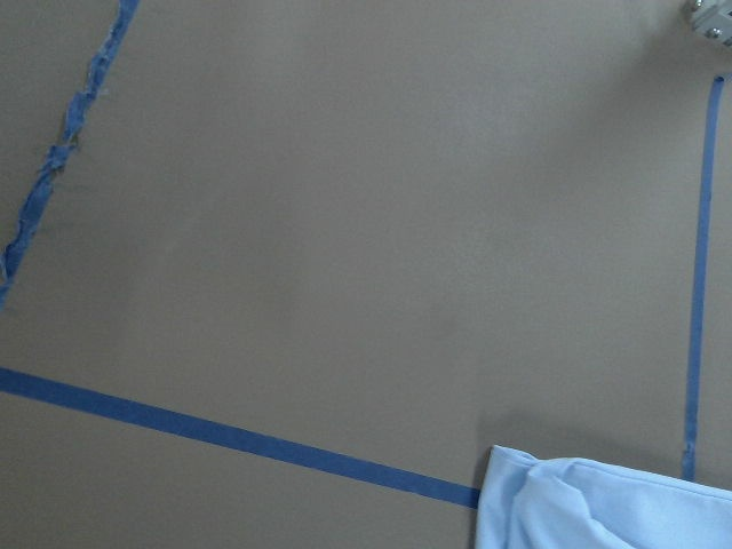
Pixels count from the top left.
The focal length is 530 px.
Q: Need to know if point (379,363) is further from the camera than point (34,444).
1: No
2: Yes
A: 2
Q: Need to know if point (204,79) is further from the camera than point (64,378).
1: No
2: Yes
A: 2
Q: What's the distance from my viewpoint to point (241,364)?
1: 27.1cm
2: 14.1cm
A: 1
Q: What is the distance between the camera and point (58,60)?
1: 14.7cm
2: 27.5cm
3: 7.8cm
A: 2
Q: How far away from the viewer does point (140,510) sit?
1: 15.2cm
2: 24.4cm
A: 2
